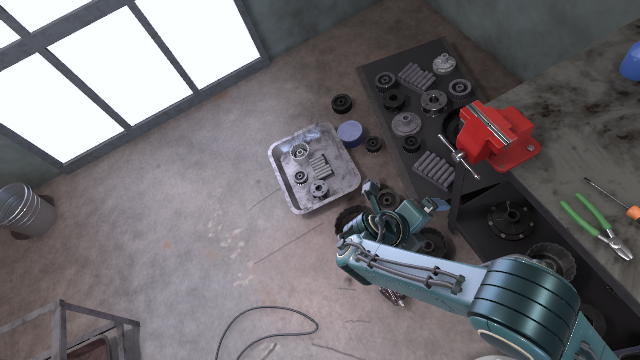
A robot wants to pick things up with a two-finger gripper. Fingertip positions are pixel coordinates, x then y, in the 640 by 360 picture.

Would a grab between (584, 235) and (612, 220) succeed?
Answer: Yes

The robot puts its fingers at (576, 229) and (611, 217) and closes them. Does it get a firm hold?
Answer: Yes

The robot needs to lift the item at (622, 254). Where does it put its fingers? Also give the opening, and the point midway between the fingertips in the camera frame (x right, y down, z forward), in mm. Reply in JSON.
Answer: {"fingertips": [[582, 234], [612, 218]], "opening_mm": 77, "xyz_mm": [622, 104, 855]}

